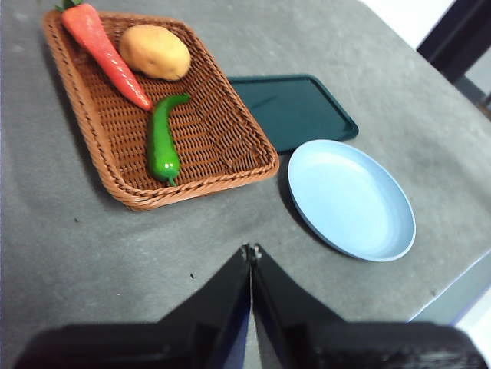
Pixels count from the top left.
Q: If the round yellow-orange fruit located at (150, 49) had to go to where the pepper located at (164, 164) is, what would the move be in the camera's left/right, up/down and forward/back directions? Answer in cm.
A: right 3.5, down 14.7, back 7.2
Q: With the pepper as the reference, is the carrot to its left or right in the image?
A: left
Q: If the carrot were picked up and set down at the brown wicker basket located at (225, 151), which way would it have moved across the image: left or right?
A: right
